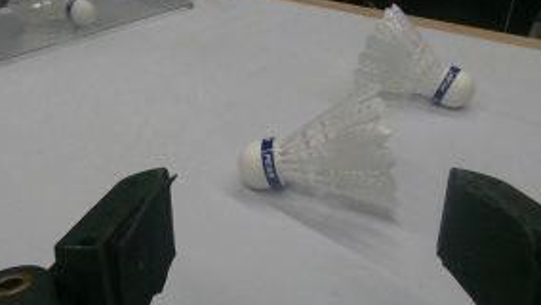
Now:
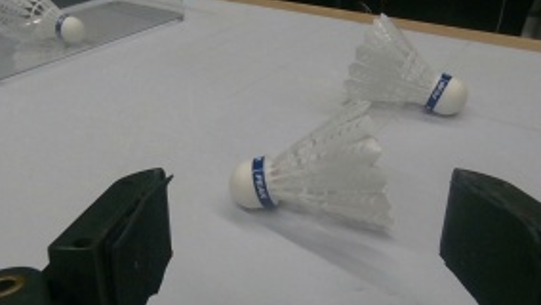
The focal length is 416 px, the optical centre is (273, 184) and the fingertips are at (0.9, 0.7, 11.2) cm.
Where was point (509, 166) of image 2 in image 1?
[514, 159]
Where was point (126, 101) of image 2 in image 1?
[135, 84]
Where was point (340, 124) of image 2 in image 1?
[350, 106]
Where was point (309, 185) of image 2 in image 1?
[317, 167]
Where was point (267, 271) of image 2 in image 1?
[273, 249]
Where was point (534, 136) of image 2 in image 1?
[539, 131]
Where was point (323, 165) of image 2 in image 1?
[332, 146]
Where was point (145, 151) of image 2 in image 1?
[154, 131]
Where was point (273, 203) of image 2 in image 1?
[280, 183]
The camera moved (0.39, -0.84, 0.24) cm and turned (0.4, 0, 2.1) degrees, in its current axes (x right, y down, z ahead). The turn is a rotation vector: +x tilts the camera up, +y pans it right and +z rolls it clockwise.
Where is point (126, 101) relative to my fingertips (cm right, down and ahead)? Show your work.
Match in image 1: (135, 84)
Lens distortion: small
With the camera's turn undone = (135, 84) rotated by (-0.4, 0, -2.1) degrees = (132, 92)
Parallax in y = 92 − 101 = -9 px, too small to triangulate
Depth by eye ≈ 32.7 cm
Right of the camera = (x − centre x) × depth ÷ focal length = (126 − 273) × 32.7 ÷ 416 = -11.6 cm
Down from the camera = (y − centre y) × depth ÷ focal length = (101 − 184) × 32.7 ÷ 416 = -6.5 cm
Offset = (right, down, depth) − fingertips = (-11.6, -6.5, 32.7) − (0.9, 0.7, 11.2) = (-12.5, -7.2, 21.5) cm
If I closed now, would that point be between the fingertips? no
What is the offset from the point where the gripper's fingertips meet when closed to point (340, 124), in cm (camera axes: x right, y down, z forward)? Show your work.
Match in image 1: (350, 106)
Lens distortion: small
With the camera's turn undone = (350, 106) rotated by (-0.4, 0, -2.1) degrees = (347, 106)
Parallax in y = 106 − 124 = -18 px
Pixels from centre = 106 − 184 = -78 px
Depth = (focal length × move down − pixels from centre × move ahead) ÷ parallax = (416 × (-0.84) − (-78) × 0.24) ÷ (-18) = (-349.44 − (-18.72)) ÷ (-18) = -330.72 ÷ (-18) = 18.4 cm
Right of the camera = (x − centre x) × depth ÷ focal length = (340 − 273) × 18.4 ÷ 416 = 3.0 cm
Down from the camera = (y − centre y) × depth ÷ focal length = (124 − 184) × 18.4 ÷ 416 = -2.7 cm
Offset = (right, down, depth) − fingertips = (3.0, -2.7, 18.4) − (0.9, 0.7, 11.2) = (2.1, -3.4, 7.2) cm
If I closed now, would that point be between the fingertips? no
